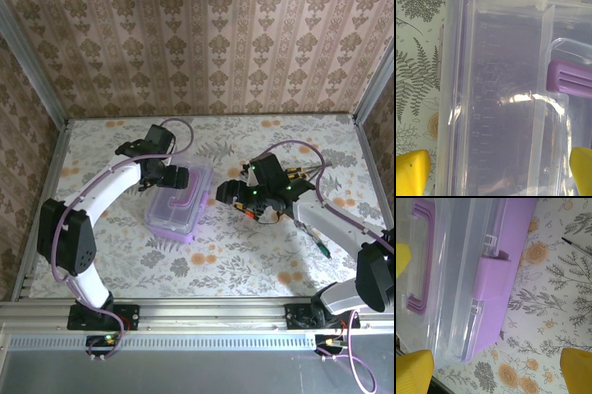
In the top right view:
Operator: I want to know how far the point at (518, 110) is from the camera. Tell me briefly.
Robot: 209 millimeters from the camera.
Operator: Does the camera see the point at (583, 152) at a greater distance than the point at (576, 132)?
Robot: No
Operator: Range to the point at (565, 52)? Tell me briefly.
Robot: 215 millimeters, roughly.
Operator: I'm wondering how far the point at (518, 110) is from the point at (576, 132). Tell me briefly.
Robot: Around 90 millimeters.
Operator: the depth at the point at (572, 23)? Tell me briefly.
Robot: Depth: 215 millimeters.
Operator: What is the depth value of the point at (515, 179)? Tell me briefly.
Robot: 213 millimeters or so.
Operator: I want to know how far the point at (515, 179) is from the point at (572, 23). Tell me briefly.
Robot: Around 226 millimeters, point to point.
